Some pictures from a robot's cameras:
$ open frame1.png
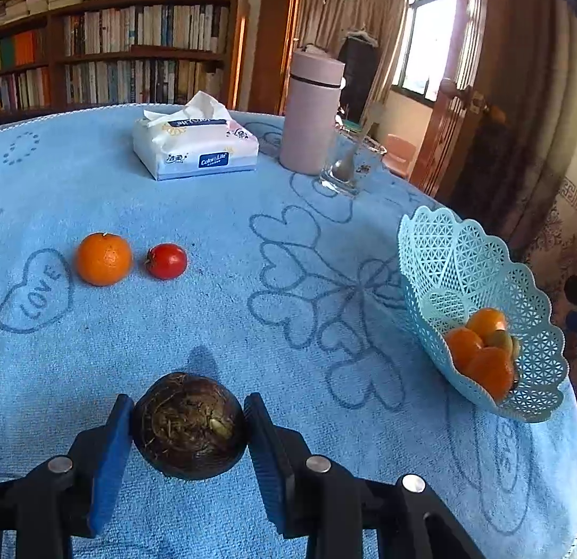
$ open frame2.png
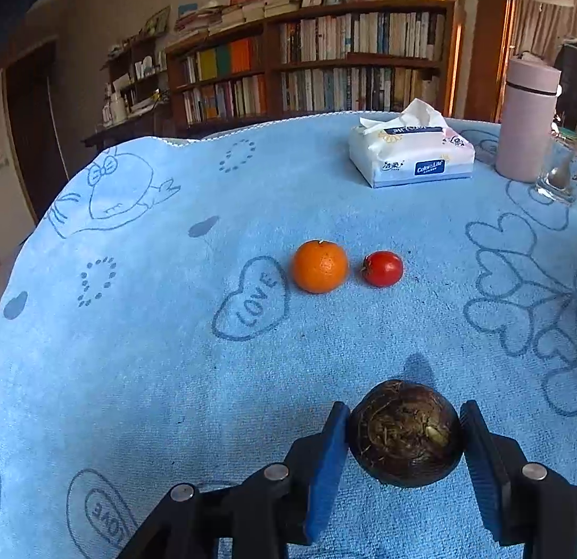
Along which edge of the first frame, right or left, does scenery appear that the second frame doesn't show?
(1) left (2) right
(2) right
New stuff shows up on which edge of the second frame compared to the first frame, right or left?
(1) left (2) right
(1) left
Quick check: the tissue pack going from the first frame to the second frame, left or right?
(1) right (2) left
(1) right
